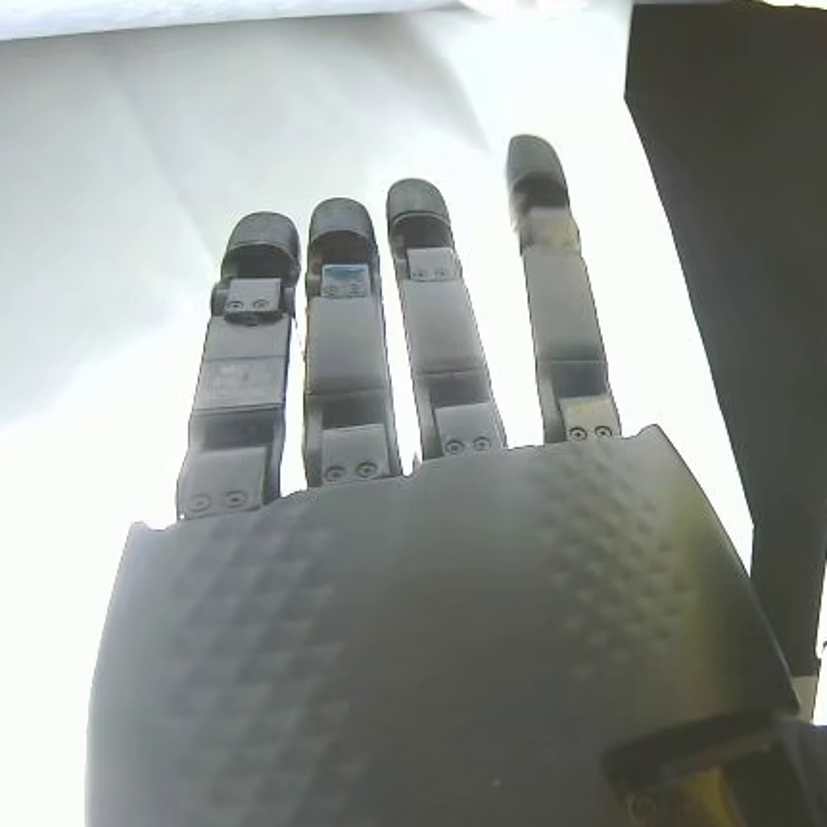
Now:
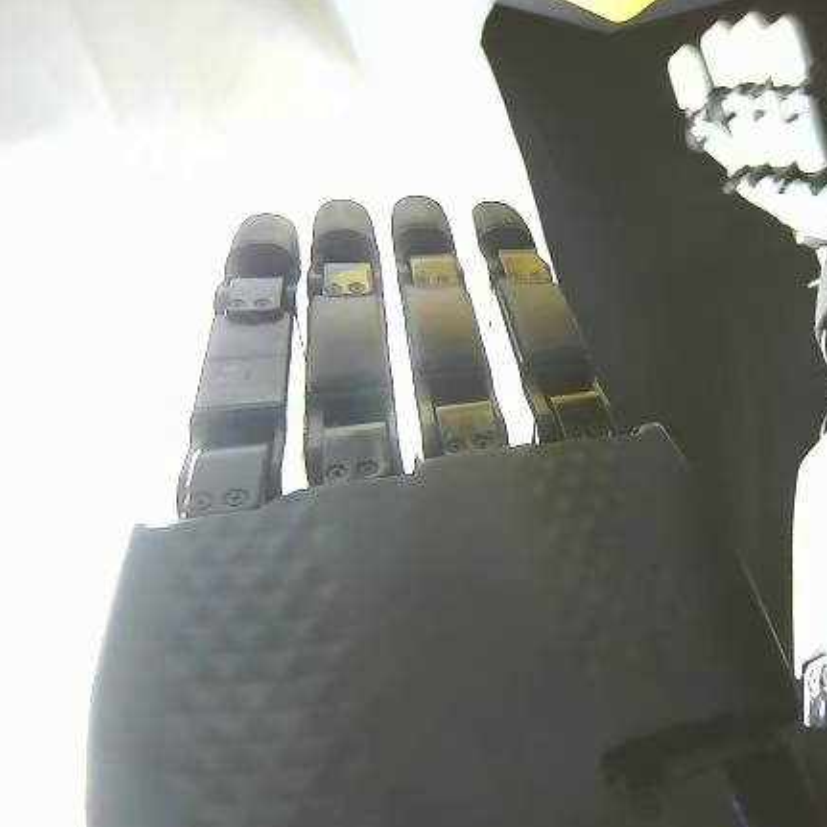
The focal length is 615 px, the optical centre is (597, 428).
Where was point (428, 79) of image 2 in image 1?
[558, 135]
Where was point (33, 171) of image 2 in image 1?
[156, 361]
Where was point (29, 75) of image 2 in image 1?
[135, 252]
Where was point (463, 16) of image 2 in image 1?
[595, 53]
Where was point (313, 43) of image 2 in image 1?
[430, 119]
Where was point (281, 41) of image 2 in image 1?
[395, 127]
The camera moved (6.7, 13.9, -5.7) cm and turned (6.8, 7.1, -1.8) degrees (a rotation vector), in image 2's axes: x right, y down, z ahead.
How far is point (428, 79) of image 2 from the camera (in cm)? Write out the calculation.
Same point in image 1: (558, 135)
Lens distortion: too large to triangulate
Estimated depth ≈ 52.1 cm
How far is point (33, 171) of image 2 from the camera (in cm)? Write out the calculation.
Same point in image 1: (156, 361)
Lens distortion: too large to triangulate
Estimated depth ≈ 32.7 cm
